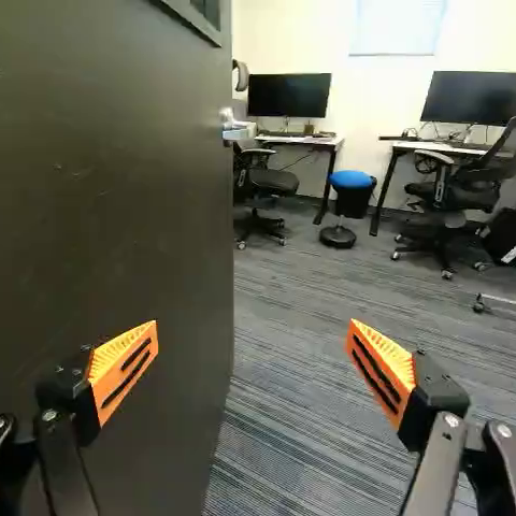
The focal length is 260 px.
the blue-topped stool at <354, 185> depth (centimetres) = 190.4
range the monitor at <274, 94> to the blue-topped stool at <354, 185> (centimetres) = 135.1
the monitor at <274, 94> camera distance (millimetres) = 2500
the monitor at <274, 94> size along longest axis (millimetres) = 780
